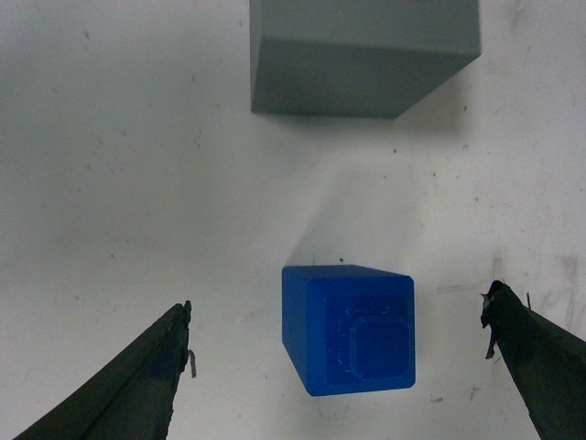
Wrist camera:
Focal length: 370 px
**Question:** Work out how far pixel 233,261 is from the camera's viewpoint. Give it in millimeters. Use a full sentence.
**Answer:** Pixel 233,261 appears at a camera distance of 199mm.

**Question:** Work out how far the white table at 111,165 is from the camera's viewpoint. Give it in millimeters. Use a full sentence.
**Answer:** The white table at 111,165 appears at a camera distance of 190mm.

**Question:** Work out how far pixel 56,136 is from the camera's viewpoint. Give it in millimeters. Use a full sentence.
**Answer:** Pixel 56,136 appears at a camera distance of 187mm.

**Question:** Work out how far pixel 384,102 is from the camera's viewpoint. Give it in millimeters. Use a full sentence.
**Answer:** Pixel 384,102 appears at a camera distance of 193mm.

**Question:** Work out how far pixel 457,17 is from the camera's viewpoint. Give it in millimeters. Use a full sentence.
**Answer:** Pixel 457,17 appears at a camera distance of 143mm.

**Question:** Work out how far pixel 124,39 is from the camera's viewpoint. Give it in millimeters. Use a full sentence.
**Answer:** Pixel 124,39 appears at a camera distance of 195mm.

